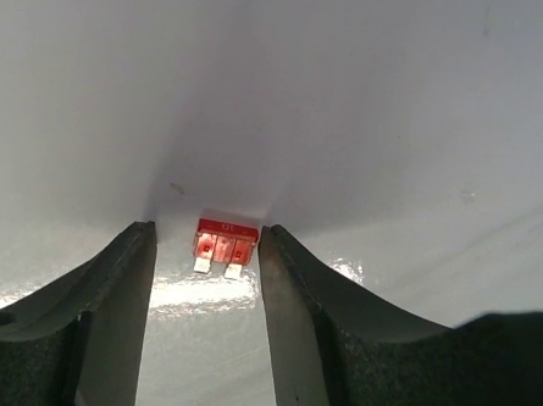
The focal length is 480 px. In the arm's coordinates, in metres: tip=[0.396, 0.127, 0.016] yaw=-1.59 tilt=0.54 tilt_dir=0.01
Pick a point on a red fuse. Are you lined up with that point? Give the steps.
Red fuse: pixel (225, 243)
Going straight down, the gripper lands at: (197, 233)
Gap right in the image ≈ 0.008 m
Gap up in the image ≈ -0.003 m
Image right, in the arm's axes = (cos(yaw), sin(yaw)) = (cos(-1.59), sin(-1.59)) = (-0.019, -1.000)
Image up, in the arm's axes = (-sin(yaw), cos(yaw)) = (1.000, -0.019)
Move = gap right × image right + gap up × image up = 0.008 × (-0.019, -1.000) + (-0.003) × (1.000, -0.019) = (-0.003, -0.008) m
New position = tip + move = (0.396, 0.127) + (-0.003, -0.008) = (0.393, 0.119) m
Length of the move = √((-0.003)² + (-0.008)²) = 0.009 m
Lined up (within 0.02 m)? 0.009 < 0.02, so yes
